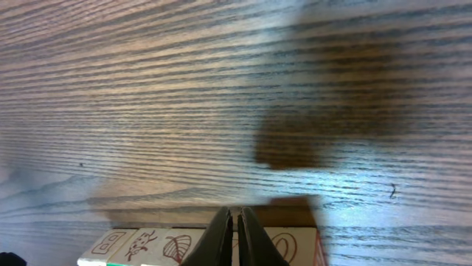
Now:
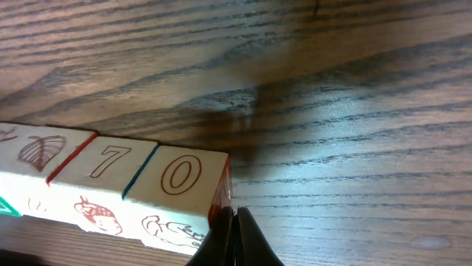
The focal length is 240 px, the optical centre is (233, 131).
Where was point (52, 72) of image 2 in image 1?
[190, 189]
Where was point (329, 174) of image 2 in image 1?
out of view
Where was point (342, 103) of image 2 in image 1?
[407, 250]
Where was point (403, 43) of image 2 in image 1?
[455, 224]
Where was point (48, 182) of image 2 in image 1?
out of view
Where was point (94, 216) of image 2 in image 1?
out of view
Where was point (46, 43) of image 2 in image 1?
[194, 174]
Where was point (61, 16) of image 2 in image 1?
[212, 163]
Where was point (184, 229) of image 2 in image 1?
out of view
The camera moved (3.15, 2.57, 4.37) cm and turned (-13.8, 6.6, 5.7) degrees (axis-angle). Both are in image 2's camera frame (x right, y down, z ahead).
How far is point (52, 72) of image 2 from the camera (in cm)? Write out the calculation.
Match in image 1: (190, 189)
Lens distortion: small
Without the rotation = (190, 189) rotated by (13.8, -6.6, -5.7) degrees = (166, 136)
Shift in x = 166 - 52 = 114 px
Pixels from centre = 166 - 233 = -67 px
Depth = (focal length × move right - pixels from centre × move ahead) / shift = (240 × 3.15 - (-67) × 4.37) / 114 = (756 - (-292.79)) / 114 = 1048.79 / 114 = 9.2 cm
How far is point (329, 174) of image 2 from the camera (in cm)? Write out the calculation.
Match in image 1: out of view, so can't triangulate
Depth ≈ 9.2 cm
